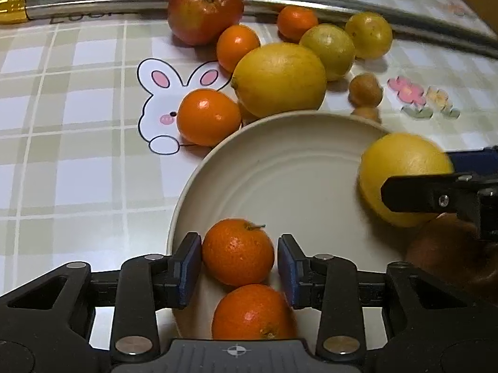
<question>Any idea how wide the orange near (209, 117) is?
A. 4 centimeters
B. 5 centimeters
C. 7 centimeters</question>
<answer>A</answer>
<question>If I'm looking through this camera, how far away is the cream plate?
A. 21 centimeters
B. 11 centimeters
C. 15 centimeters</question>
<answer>A</answer>
